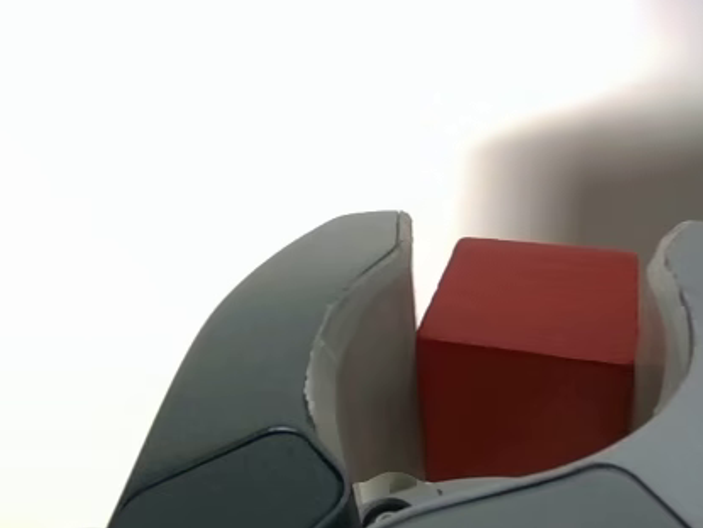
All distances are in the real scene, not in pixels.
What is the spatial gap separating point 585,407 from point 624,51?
0.383 ft

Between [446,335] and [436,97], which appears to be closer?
[446,335]

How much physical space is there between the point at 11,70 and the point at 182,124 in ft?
0.24

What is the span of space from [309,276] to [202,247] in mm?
186

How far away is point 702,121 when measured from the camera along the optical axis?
18.4 cm

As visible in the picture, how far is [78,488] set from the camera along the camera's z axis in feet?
1.32

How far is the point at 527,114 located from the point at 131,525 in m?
0.17

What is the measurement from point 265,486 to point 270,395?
1.3cm

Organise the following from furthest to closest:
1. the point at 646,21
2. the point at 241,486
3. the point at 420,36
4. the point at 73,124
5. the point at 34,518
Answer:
the point at 34,518
the point at 73,124
the point at 420,36
the point at 646,21
the point at 241,486

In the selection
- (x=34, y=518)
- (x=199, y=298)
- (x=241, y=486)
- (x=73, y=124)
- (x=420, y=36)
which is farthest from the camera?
(x=34, y=518)

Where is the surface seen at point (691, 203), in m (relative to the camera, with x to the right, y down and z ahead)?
(0.105, -0.019, 0.196)

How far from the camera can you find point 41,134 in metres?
0.28

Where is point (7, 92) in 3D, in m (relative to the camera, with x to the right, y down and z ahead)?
(-0.134, -0.067, 0.273)

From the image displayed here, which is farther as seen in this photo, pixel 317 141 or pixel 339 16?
pixel 317 141

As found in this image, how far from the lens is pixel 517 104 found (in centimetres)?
20.1

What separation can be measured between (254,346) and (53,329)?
28.3 centimetres

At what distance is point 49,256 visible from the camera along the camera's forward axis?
1.022 feet

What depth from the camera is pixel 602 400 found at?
0.364 ft

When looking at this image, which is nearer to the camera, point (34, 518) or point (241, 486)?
point (241, 486)

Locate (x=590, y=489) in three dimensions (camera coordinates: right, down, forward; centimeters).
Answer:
(2.2, 2.1, 5.8)

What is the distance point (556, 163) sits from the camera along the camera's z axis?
0.20 m

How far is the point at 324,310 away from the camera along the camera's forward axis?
0.299ft

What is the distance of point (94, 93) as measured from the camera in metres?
0.26
